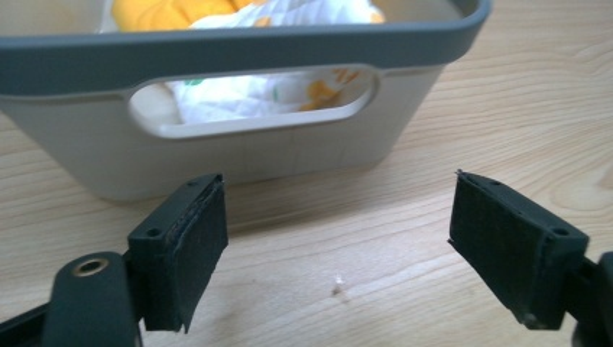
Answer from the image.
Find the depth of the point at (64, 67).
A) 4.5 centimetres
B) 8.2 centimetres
B
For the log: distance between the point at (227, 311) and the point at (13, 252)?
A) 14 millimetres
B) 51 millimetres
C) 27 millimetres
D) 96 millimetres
D
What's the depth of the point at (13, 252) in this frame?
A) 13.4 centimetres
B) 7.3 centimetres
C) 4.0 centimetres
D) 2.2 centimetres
A
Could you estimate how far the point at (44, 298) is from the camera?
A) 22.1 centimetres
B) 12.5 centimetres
B
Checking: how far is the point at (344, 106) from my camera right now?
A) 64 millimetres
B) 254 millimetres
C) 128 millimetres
C
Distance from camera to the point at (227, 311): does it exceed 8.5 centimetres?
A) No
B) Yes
B
